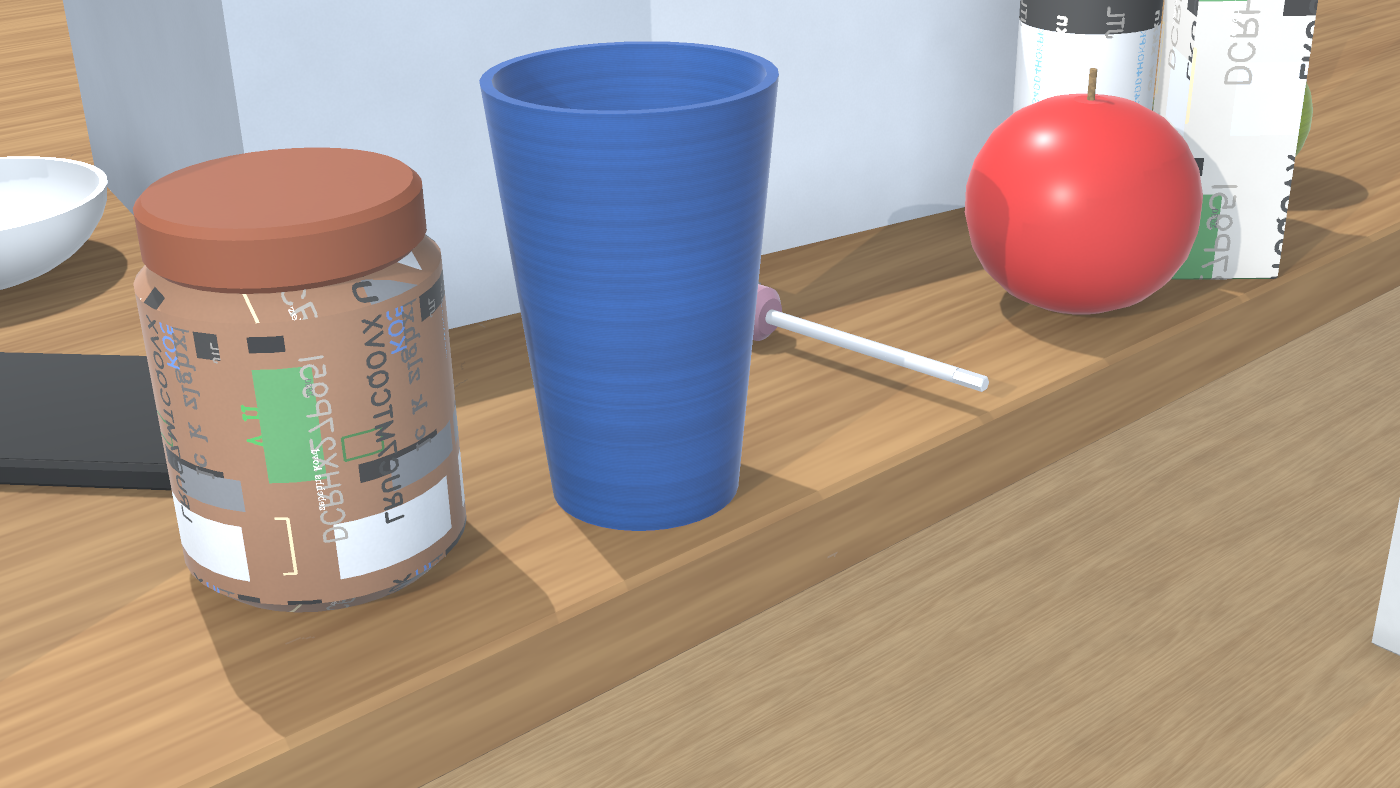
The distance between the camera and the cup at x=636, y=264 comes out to 371 mm.
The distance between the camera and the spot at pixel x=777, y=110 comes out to 578 mm.
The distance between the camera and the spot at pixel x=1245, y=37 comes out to 528 mm.
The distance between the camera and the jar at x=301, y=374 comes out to 346 mm.
